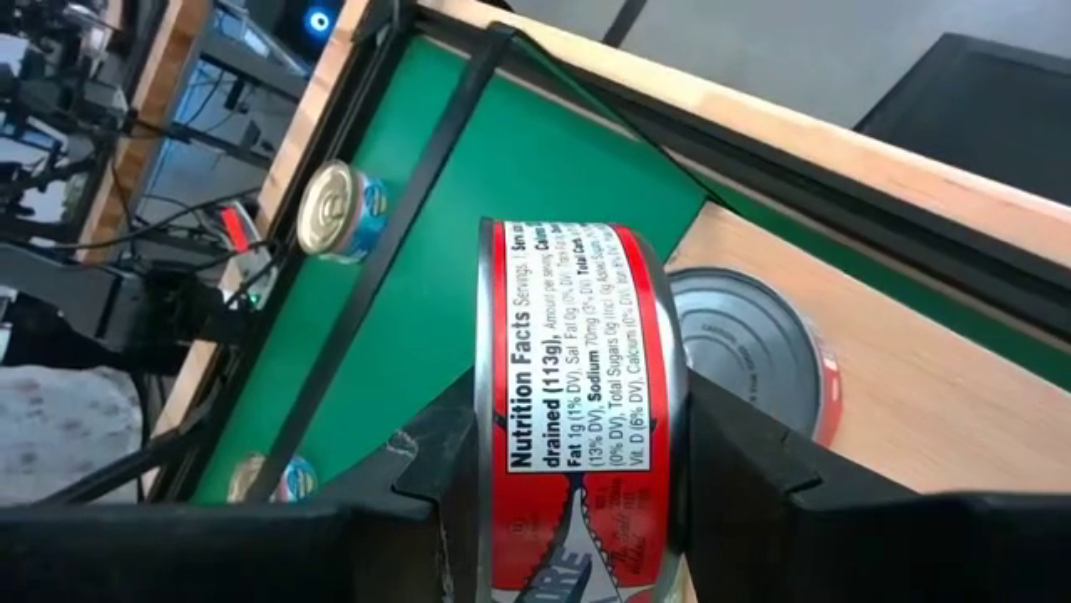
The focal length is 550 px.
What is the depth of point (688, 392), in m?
0.089
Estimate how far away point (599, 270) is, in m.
0.097
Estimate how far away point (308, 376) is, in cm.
51.5
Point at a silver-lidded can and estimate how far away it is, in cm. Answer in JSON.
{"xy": [343, 200], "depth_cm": 45.9}
